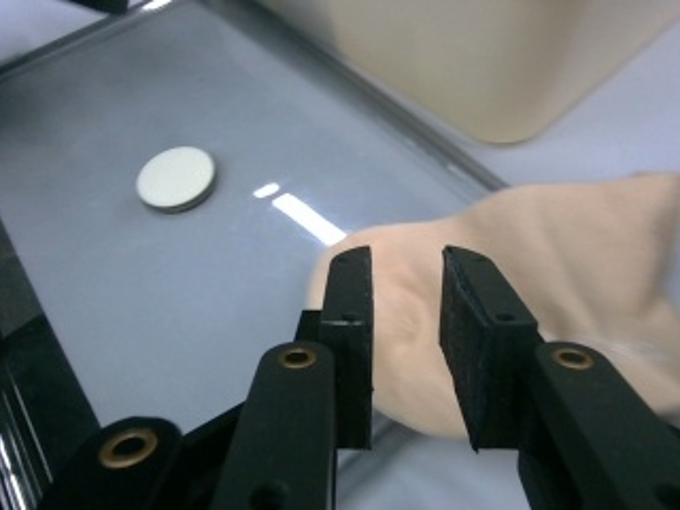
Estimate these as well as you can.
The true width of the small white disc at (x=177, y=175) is 3.4 cm.
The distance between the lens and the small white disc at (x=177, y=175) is 20.7 cm.
